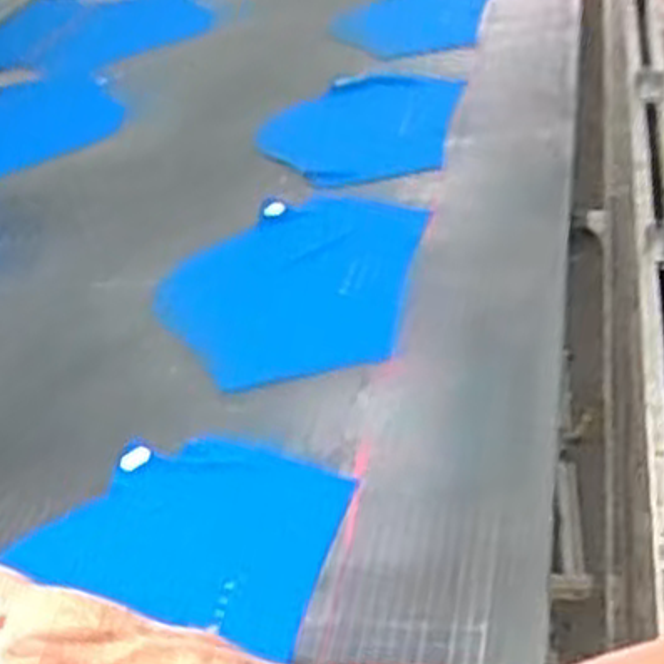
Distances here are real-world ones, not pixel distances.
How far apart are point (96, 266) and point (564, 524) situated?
81.6cm

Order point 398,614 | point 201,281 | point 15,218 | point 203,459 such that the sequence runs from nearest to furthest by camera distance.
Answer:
point 398,614 < point 203,459 < point 201,281 < point 15,218

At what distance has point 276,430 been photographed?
113.6 cm

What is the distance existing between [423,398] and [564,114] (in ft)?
2.15

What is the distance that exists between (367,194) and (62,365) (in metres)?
0.39

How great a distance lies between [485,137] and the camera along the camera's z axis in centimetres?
154.9

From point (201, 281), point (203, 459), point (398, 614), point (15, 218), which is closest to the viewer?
point (398, 614)

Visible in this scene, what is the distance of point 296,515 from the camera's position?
1.02 meters

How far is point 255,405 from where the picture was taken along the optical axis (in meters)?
1.14

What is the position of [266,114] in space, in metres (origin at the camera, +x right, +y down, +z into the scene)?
(-0.081, -0.269, 1.574)

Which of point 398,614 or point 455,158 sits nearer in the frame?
point 398,614

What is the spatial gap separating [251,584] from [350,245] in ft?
1.42

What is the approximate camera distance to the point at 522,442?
3.450ft

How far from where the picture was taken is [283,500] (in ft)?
3.36

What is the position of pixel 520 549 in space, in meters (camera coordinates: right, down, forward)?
(0.141, 0.162, 0.954)

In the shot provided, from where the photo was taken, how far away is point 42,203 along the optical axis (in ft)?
4.89

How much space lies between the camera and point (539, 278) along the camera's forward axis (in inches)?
53.05

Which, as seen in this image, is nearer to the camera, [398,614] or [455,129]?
[398,614]

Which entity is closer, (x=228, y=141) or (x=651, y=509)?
(x=651, y=509)

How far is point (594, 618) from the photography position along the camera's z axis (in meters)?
1.79

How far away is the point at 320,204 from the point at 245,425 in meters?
0.38

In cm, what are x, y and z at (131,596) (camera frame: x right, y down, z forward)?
(-16.1, 21.2, 103.2)

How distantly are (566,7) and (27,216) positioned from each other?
889mm
